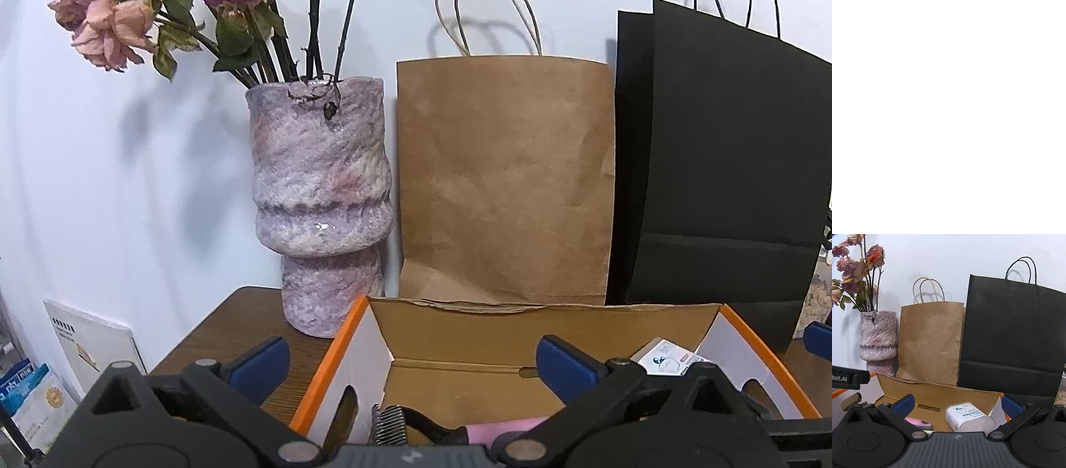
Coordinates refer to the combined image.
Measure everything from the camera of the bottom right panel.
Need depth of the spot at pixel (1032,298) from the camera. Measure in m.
Roughly 0.238 m

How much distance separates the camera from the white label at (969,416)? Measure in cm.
Roughly 21.8 cm

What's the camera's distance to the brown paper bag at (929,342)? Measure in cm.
Roughly 35.2 cm

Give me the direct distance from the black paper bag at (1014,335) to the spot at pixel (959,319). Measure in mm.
Roughly 142 mm

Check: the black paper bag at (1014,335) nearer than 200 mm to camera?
No

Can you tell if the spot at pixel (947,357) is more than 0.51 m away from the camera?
No

